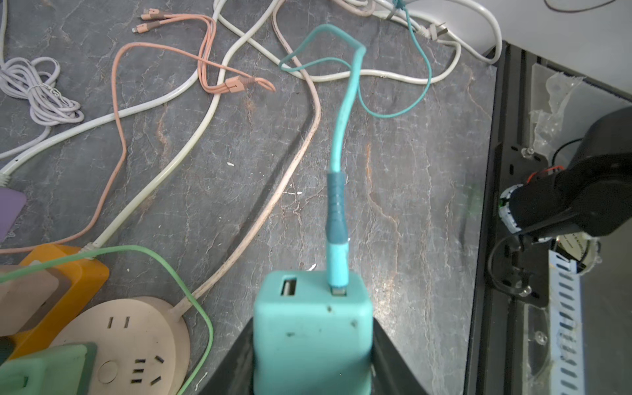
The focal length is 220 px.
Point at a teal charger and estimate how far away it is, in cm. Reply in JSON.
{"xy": [312, 329], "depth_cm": 7.1}
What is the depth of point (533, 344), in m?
0.243
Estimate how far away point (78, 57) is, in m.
0.286
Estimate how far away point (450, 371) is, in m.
0.228
